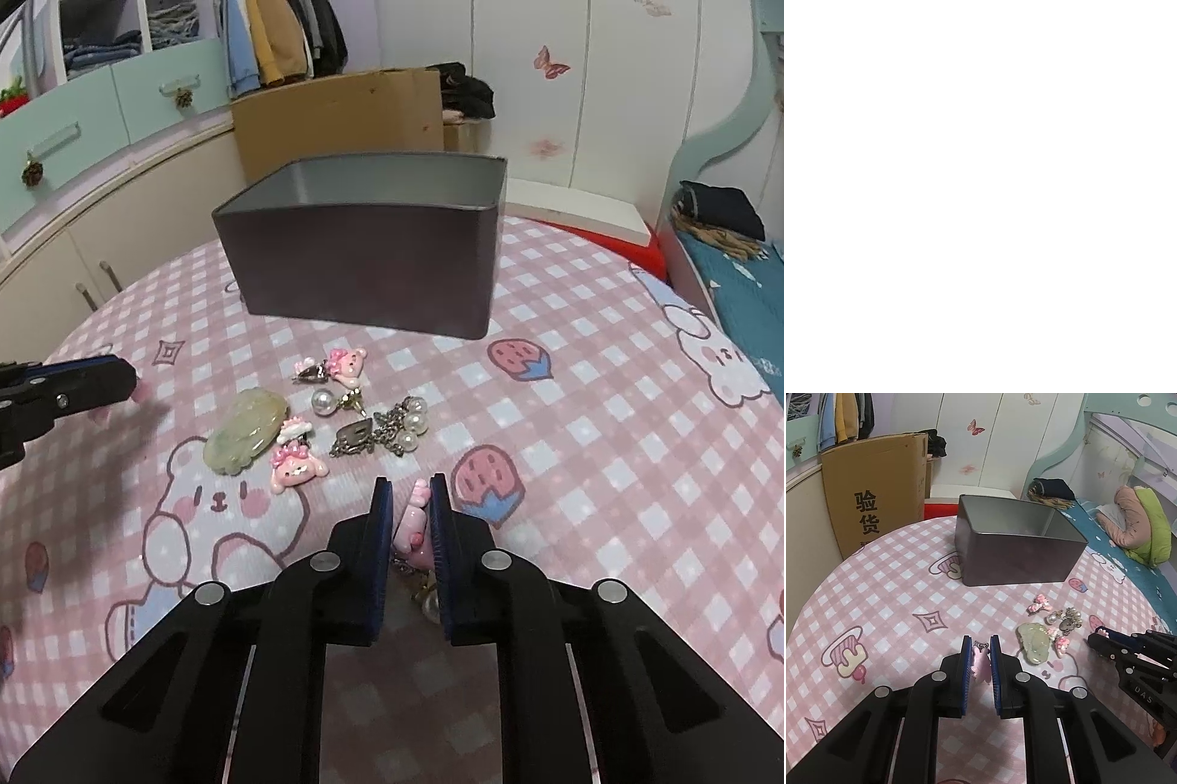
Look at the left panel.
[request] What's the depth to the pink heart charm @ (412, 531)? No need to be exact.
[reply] Estimated at 4 inches.
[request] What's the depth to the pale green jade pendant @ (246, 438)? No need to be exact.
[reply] Estimated at 6 inches.
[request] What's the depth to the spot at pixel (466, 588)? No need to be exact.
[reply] Estimated at 3 inches.
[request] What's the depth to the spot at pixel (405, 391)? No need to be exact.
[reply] Estimated at 6 inches.
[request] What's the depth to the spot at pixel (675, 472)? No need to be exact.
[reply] Estimated at 5 inches.
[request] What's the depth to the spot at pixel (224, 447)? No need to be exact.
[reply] Estimated at 6 inches.
